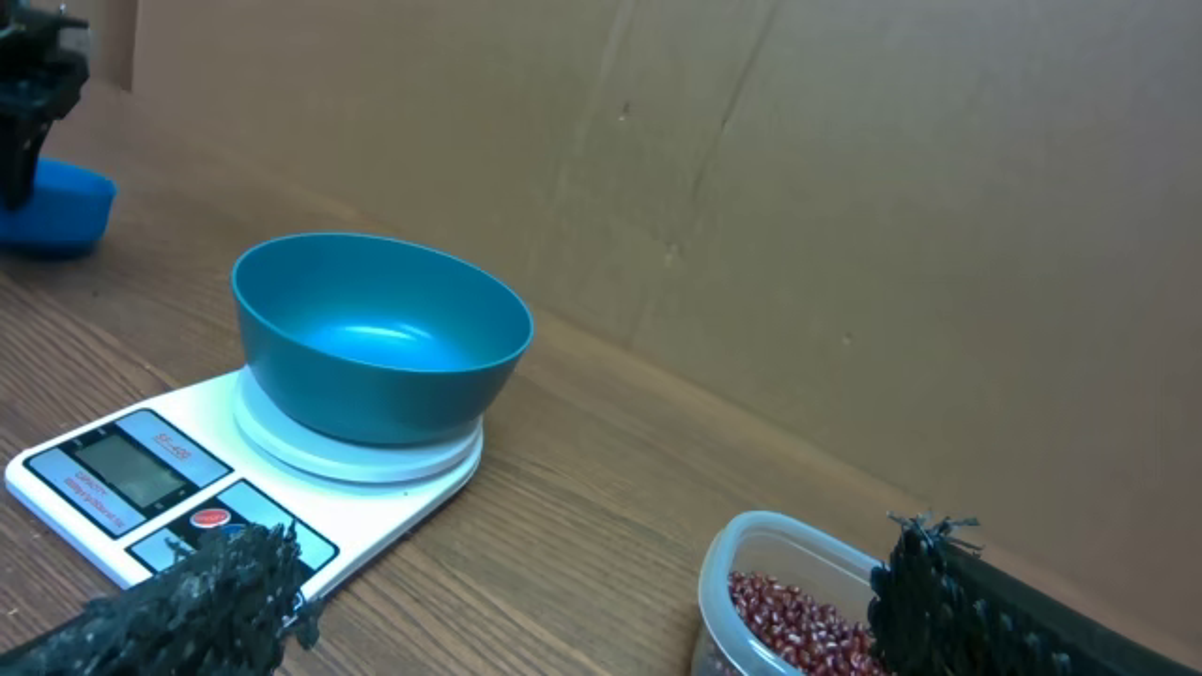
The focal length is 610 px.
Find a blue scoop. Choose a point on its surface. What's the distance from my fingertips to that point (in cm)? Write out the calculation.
Where the fingertips would meet: pixel (594, 559), depth ≈ 9.5 cm
Blue scoop: pixel (57, 226), depth ≈ 41.9 cm
Forward = object depth − fingertip depth = 41.9 − 9.5 = 32.4 cm
Right of the fingertips ≈ -37.4 cm
Down from the fingertips ≈ -11.1 cm
Total distance = √(forward² + right² + down²) = √(32.4² + (-37.4)² + (-11.1)²) = 50.7 cm
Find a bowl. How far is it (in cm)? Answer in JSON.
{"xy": [389, 331], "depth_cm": 42.2}
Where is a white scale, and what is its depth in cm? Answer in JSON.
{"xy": [198, 462], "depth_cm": 30.1}
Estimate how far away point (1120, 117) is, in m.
0.466
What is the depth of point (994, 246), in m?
0.516
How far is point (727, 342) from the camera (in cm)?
62.2
